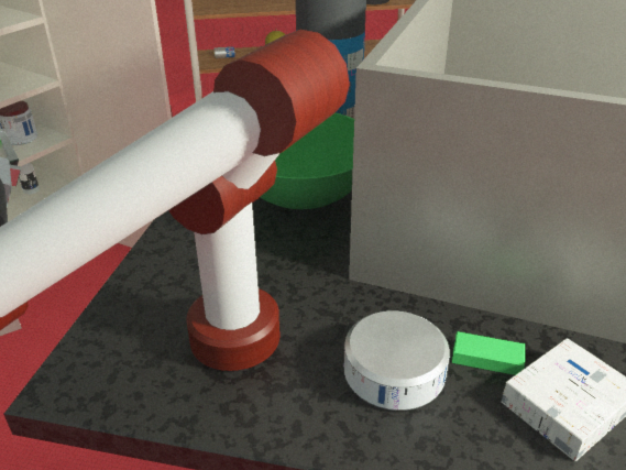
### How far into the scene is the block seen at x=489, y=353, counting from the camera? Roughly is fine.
53 centimeters

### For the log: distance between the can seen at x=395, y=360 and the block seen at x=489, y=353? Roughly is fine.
9 centimeters

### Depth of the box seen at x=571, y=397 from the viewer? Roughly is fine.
48 centimeters

